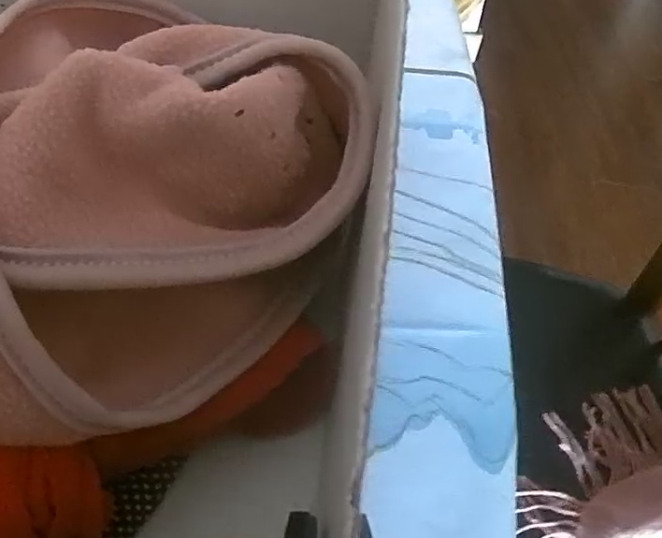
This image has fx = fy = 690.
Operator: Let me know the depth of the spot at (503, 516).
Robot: ~212 millimeters
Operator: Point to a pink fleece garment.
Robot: (101, 213)
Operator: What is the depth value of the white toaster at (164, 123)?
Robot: I can't answer that: there isn't a white toaster in the photo.
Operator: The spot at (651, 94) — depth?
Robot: ~1550 millimeters
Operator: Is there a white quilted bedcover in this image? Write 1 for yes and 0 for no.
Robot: 0
